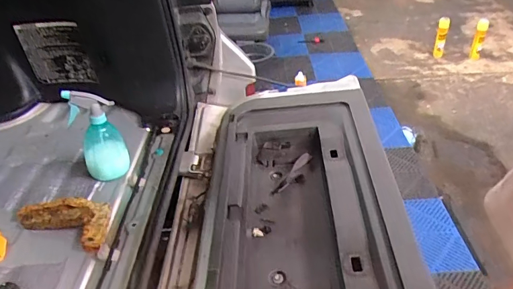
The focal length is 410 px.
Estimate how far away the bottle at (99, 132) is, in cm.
82.3
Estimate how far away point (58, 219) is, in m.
0.74
